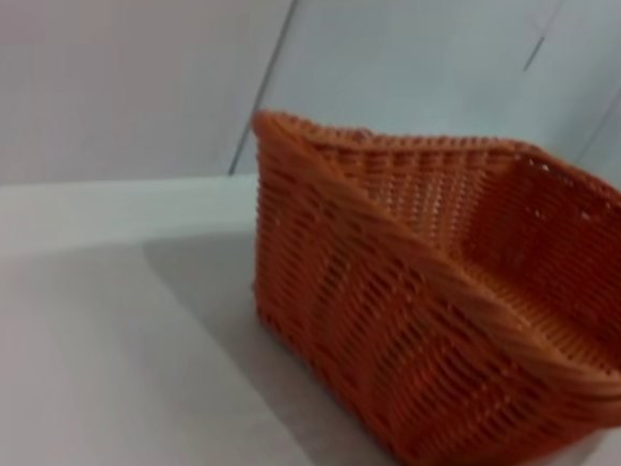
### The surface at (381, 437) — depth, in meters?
0.27 m

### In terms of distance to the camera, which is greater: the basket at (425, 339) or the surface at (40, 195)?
the surface at (40, 195)

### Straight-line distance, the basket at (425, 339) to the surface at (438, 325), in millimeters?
10 mm

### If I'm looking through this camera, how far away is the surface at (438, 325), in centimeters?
22 cm

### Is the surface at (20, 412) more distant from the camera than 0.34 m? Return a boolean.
false

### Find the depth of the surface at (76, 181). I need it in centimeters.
38 cm

